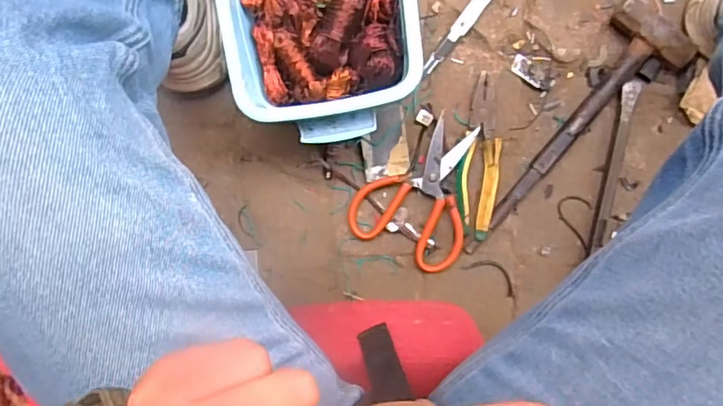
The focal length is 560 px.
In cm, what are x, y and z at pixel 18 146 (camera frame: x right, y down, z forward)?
(-16.9, -2.8, 27.7)

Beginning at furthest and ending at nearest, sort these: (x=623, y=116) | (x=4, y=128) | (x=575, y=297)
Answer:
1. (x=623, y=116)
2. (x=575, y=297)
3. (x=4, y=128)

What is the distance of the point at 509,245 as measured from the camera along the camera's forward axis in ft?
2.374

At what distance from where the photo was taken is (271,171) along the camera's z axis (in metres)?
0.736

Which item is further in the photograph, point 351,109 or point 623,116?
point 623,116

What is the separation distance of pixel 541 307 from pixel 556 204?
324mm

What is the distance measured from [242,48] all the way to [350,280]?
0.322 meters

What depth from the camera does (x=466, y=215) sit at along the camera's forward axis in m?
0.706

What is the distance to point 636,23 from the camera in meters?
0.646

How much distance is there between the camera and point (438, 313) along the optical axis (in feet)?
2.088

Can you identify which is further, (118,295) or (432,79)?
(432,79)

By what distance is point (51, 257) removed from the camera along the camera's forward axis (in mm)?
295

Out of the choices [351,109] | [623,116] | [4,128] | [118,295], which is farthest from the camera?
[623,116]

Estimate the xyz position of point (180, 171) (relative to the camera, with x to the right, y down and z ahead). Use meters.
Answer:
(-0.115, -0.020, 0.357)

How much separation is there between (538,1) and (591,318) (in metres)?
0.454

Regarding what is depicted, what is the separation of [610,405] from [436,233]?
15.12 inches

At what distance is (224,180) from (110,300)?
43.4cm

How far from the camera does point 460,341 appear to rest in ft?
1.911

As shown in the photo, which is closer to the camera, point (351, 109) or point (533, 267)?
point (351, 109)

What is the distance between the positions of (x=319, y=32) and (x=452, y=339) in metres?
0.354

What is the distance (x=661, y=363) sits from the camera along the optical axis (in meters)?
0.324

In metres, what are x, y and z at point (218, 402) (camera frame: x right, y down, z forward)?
(-0.047, 0.066, 0.185)

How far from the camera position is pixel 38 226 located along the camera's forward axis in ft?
0.947
